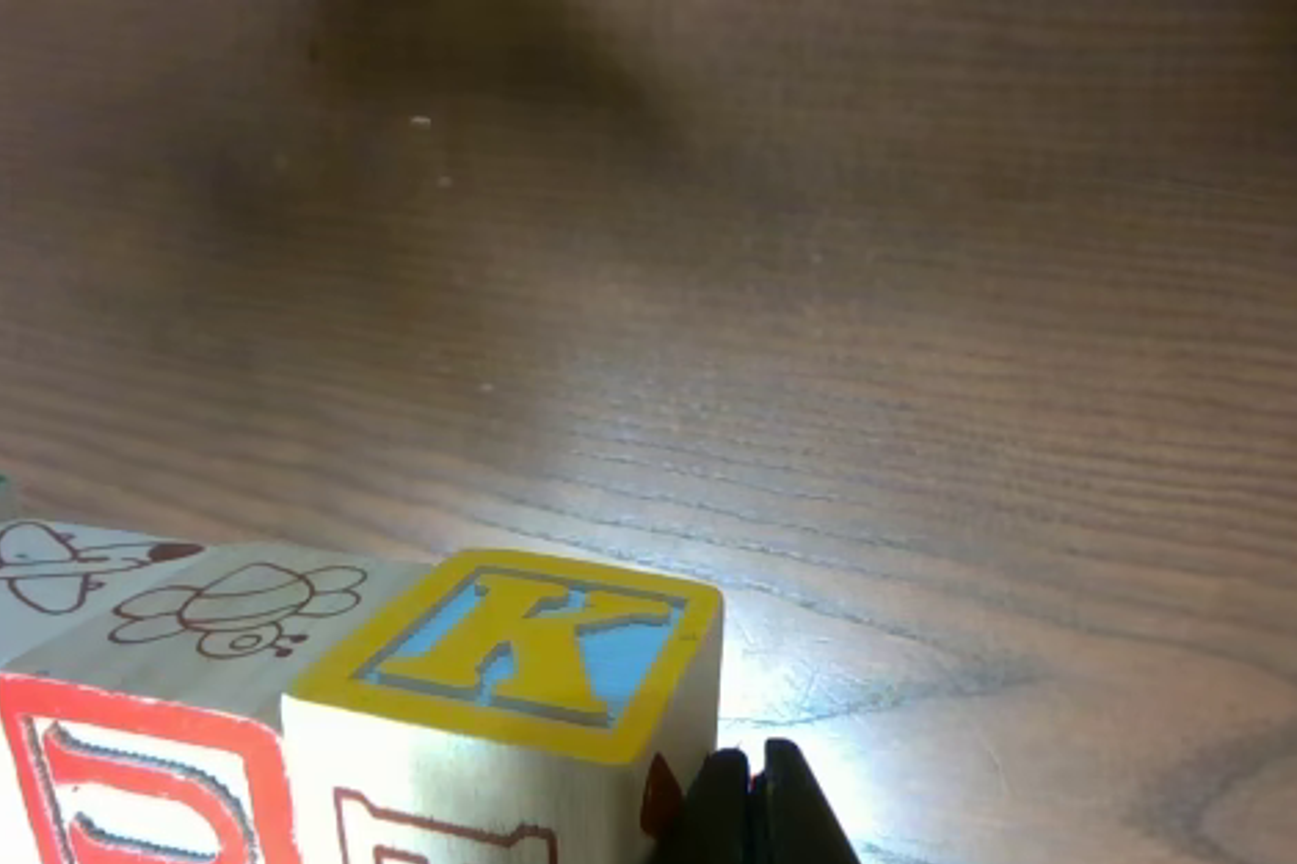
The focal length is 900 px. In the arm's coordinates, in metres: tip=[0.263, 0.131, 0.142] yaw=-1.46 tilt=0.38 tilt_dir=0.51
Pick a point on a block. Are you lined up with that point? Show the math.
Block: pixel (503, 768)
Spot straight below the gripper: (821, 574)
Error right in the image ~ -0.016 m
Error up in the image ~ 0.014 m, after correcting for the viewing angle (in raw pixels, the point is below the landing spot)
Image right, in the arm's axes = (cos(yaw), sin(yaw)) = (cos(-1.46), sin(-1.46)) = (0.111, -0.994)
Image up, in the arm's axes = (-sin(yaw), cos(yaw)) = (0.994, 0.111)
Move = error right * image right + error up * image up = -0.016 * (0.111, -0.994) + 0.014 * (0.994, 0.111) = (0.012, 0.017) m
Target = tip + move = (0.263, 0.131) + (0.012, 0.017) = (0.275, 0.148) m
Length of the move = sqrt(0.012**2 + 0.017**2) = 0.021 m
Lined up (within 0.02 m)? 0.021 >= 0.02, so no
